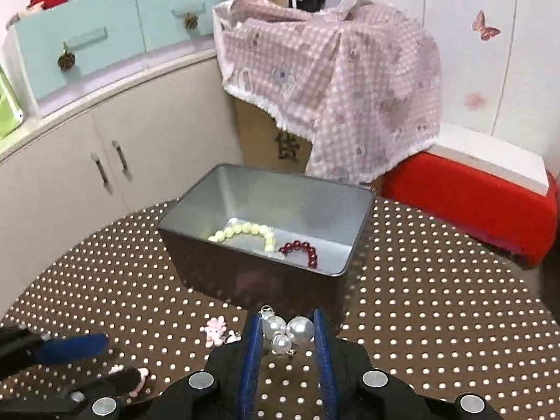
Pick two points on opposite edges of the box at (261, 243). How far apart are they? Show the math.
Physical size ≈ 11.5 cm
Opposite edges: (249, 309), (275, 172)
Apparent size = √((275 − 249)² + (309 − 172)²) = 139 px
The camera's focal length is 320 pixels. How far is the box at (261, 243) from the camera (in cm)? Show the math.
Distance = focal length × physical size ÷ apparent size = 320 × 11.5 ÷ 139 = 26.5 cm
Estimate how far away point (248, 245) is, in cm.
29.4
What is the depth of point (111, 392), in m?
0.151
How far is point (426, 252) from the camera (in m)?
0.272
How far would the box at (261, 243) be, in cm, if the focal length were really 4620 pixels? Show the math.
Distance = focal length × physical size ÷ apparent size = 4620 × 11.5 ÷ 139 = 382.2 cm
